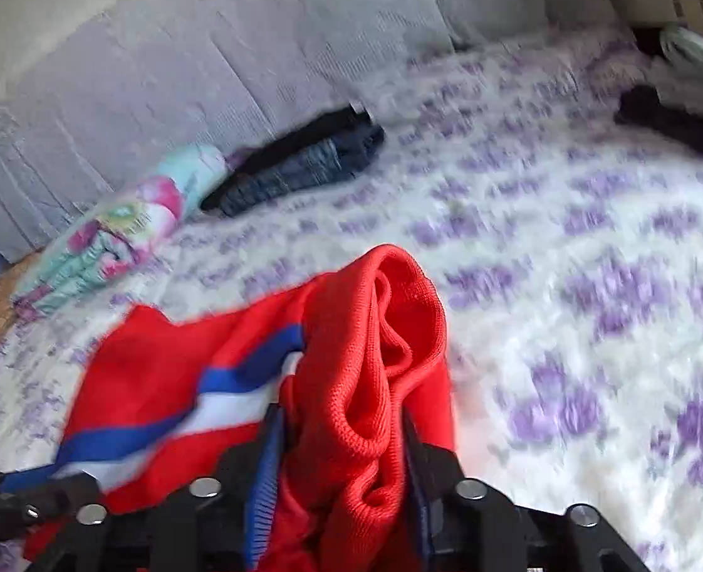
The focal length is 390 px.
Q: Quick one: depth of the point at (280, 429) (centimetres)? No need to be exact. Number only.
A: 10
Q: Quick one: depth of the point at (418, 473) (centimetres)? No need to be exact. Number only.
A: 8
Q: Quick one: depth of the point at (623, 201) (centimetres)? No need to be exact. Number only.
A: 24
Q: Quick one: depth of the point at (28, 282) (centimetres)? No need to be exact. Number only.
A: 59
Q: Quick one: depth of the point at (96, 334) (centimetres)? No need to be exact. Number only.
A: 37
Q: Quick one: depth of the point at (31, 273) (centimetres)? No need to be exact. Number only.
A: 61
